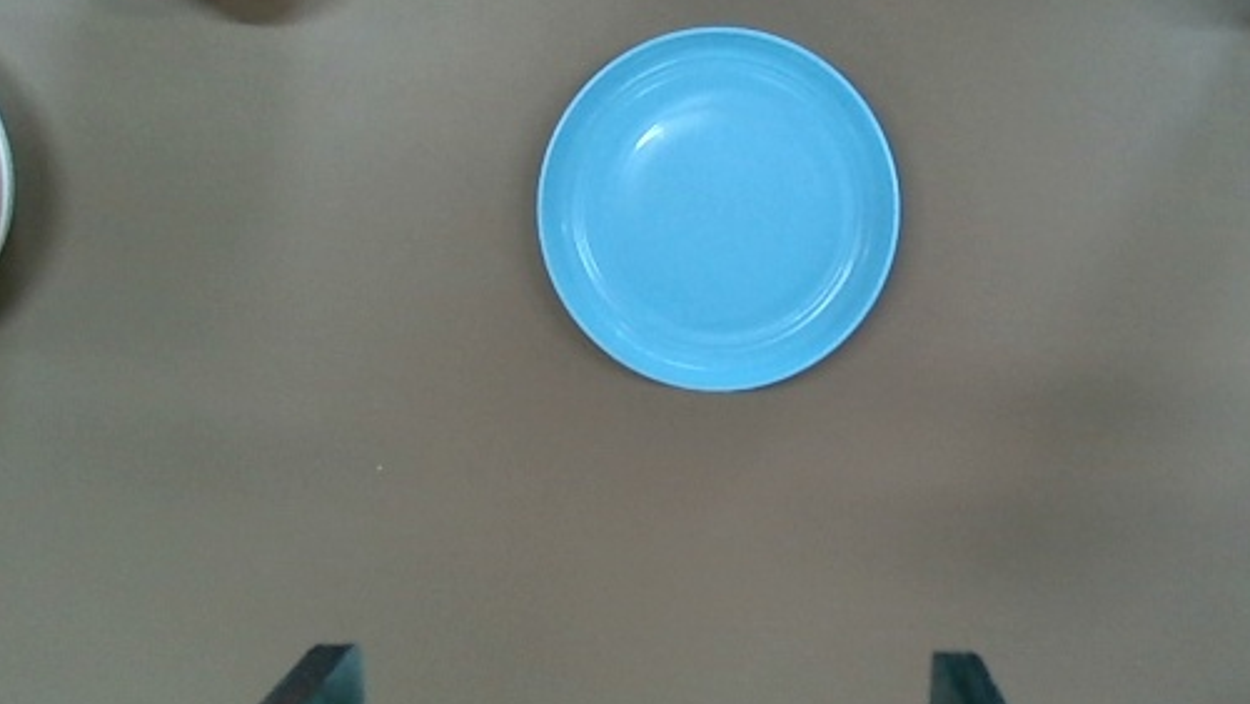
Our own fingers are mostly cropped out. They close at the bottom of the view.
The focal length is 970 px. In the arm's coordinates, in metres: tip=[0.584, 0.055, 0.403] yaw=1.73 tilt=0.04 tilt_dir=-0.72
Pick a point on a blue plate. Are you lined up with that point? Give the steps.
Blue plate: pixel (719, 210)
Where the gripper would land: (716, 329)
Gap right in the picture: about 0.002 m
Gap up in the picture: about 0.068 m
Picture right, in the arm's axes = (cos(yaw), sin(yaw)) = (cos(1.73), sin(1.73)) = (-0.159, 0.987)
Picture up, in the arm's axes = (-sin(yaw), cos(yaw)) = (-0.987, -0.159)
Move = gap right * picture right + gap up * picture up = 0.002 * (-0.159, 0.987) + 0.068 * (-0.987, -0.159) = (-0.067, -0.009) m
Target = tip + move = (0.584, 0.055) + (-0.067, -0.009) = (0.517, 0.046) m
Distance to move = sqrt((-0.067)^2 + (-0.009)^2) = 0.068 m
Lined up (within 0.02 m)? 0.068 >= 0.02, so no
